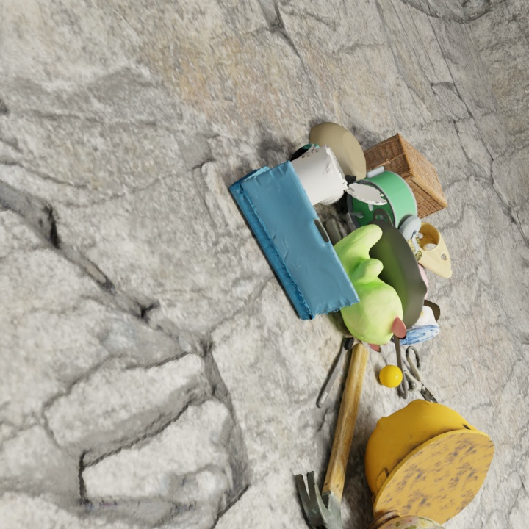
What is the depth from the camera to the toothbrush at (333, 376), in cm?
104.9
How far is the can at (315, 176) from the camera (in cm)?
115.3
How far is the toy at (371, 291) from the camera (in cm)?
109.7
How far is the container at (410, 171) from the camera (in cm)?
141.5
